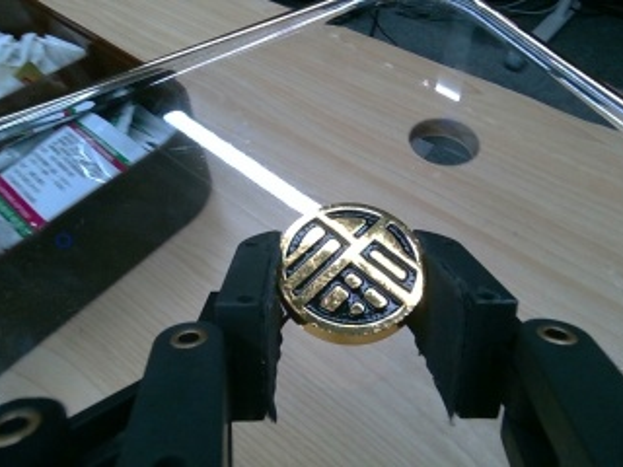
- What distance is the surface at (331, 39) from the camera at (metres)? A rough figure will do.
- Roughly 0.39 m from the viewpoint.
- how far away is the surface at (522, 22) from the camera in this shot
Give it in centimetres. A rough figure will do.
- It's about 160 cm away.
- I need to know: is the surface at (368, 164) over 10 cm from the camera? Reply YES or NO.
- YES
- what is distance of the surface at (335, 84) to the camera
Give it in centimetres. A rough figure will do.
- I'd estimate 35 cm.
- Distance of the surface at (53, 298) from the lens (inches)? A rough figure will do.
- 8 in or so.
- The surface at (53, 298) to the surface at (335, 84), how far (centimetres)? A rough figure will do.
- It's about 25 cm.
